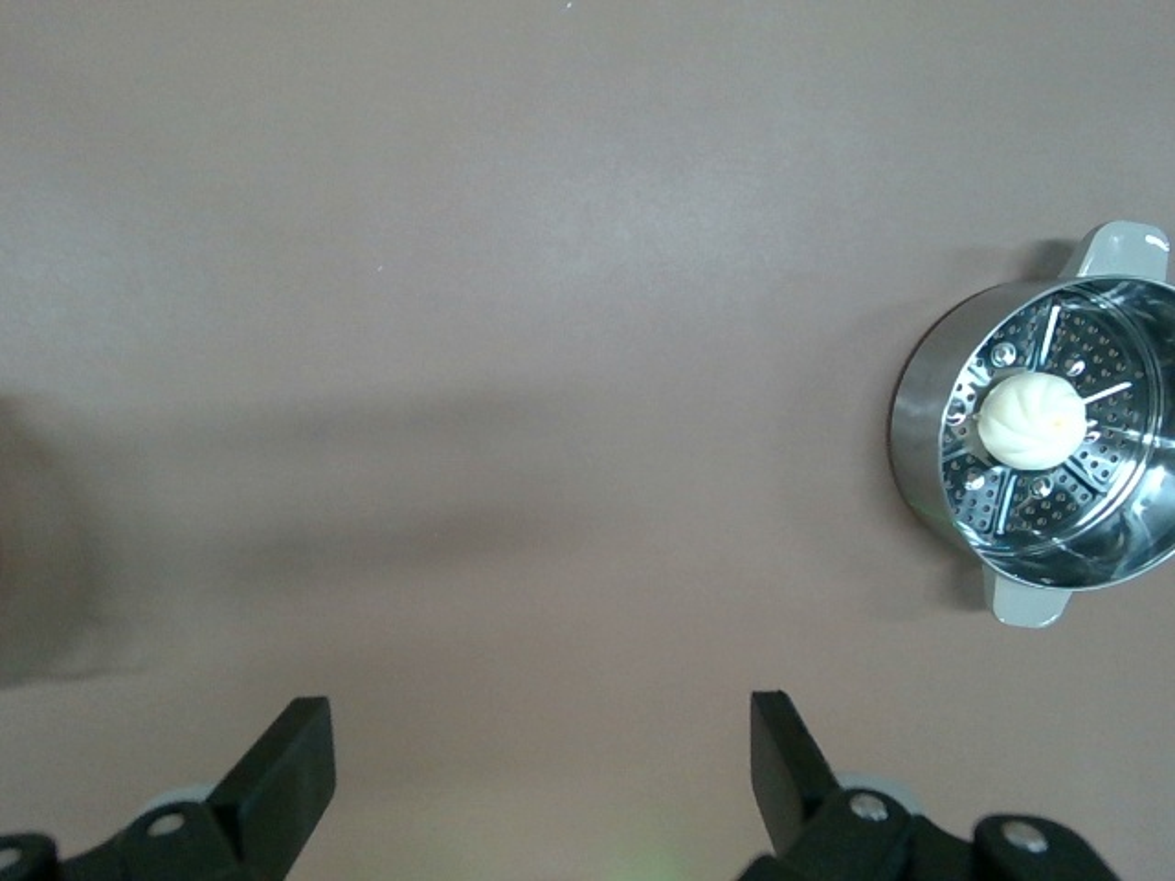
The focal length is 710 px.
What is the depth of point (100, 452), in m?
0.554
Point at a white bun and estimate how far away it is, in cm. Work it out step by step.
Pixel: (1029, 419)
Edge pixels: (1030, 371), (1030, 468)
Apparent size = 468 − 371 = 97 px
True size ≈ 7.7 cm
Distance = focal length × true size / apparent size = 710 × 7.7 / 97 = 56.4 cm
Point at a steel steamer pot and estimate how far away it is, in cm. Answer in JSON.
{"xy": [928, 441], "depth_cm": 53.3}
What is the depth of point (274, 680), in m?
0.598
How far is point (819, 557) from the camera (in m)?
0.606
